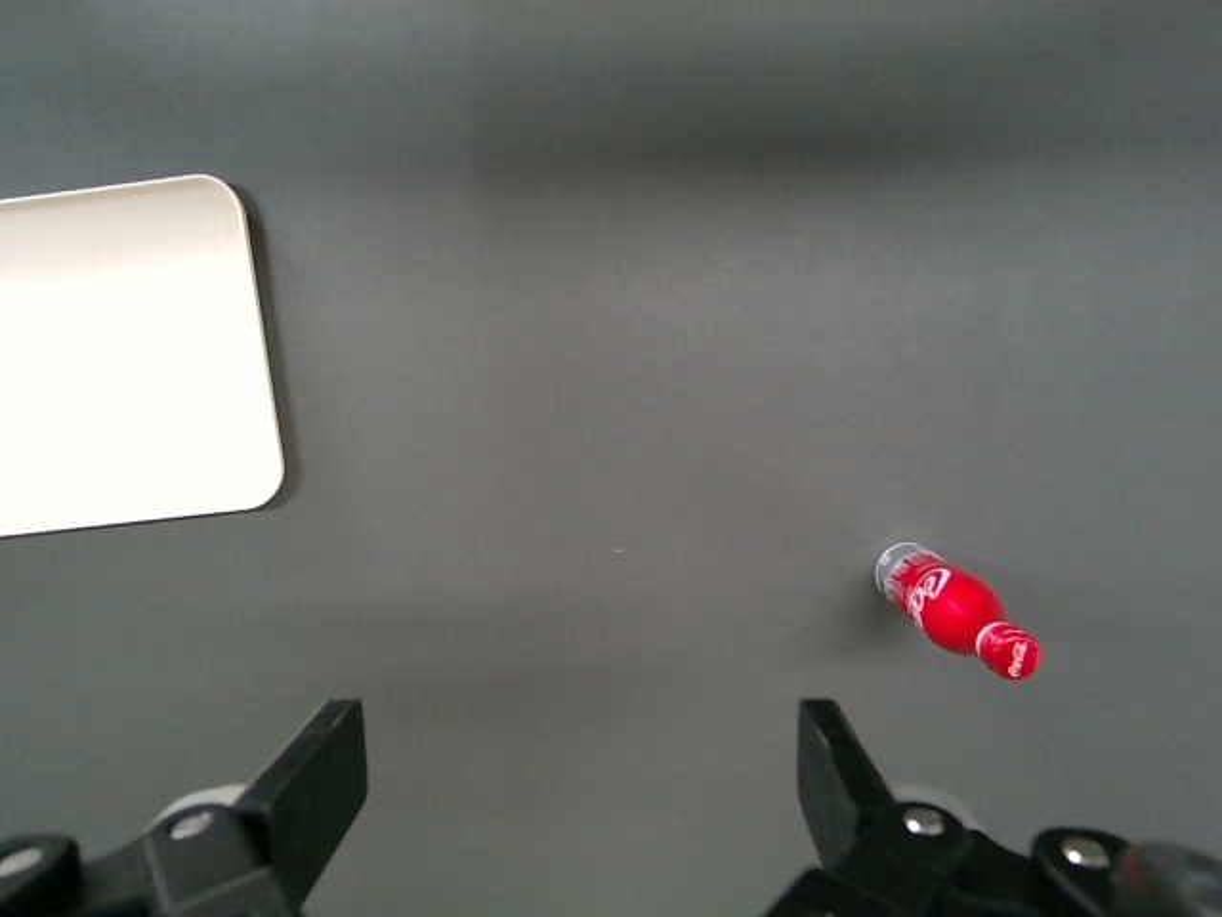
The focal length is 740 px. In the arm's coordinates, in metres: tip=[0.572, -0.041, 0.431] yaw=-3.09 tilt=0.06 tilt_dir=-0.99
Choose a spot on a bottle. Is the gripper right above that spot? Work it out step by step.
Bottle: pixel (948, 602)
Going straight down, the gripper lands at: (627, 482)
Error right in the picture ≈ 0.208 m
Error up in the picture ≈ -0.069 m
Picture right, in the arm's axes = (cos(yaw), sin(yaw)) = (cos(-3.09), sin(-3.09)) = (-0.999, -0.052)
Picture up, in the arm's axes = (-sin(yaw), cos(yaw)) = (0.052, -0.999)
Move = error right · picture right + error up · picture up = 0.208 · (-0.999, -0.052) + (-0.069) · (0.052, -0.999) = (-0.211, 0.058) m
Goal = tip + move = (0.572, -0.041) + (-0.211, 0.058) = (0.361, 0.017) m
Distance to move = √((-0.211)² + 0.058²) = 0.219 m
Lined up (within 0.02 m)? 0.219 ≥ 0.02, so no
